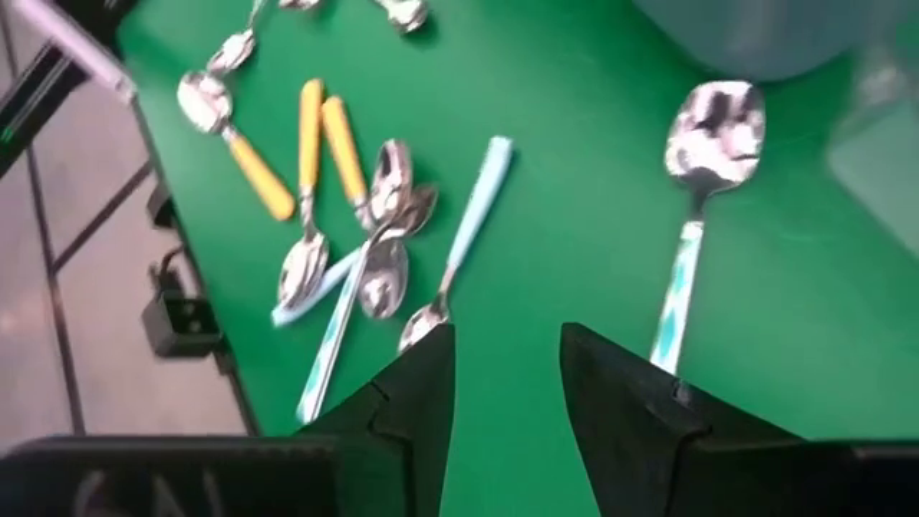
Toward the spoon near 715,135, does the teal diamond-patterned handle near 668,342 need to move up or down in the image? Answer in JSON. -> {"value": "up"}
Should the spoon near 715,135 go left or right if it is to be horizontally centred in this photo? Answer in JSON. -> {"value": "left"}
Relative to the gripper, is the teal diamond-patterned handle near 668,342 on the right? Answer in JSON. -> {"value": true}
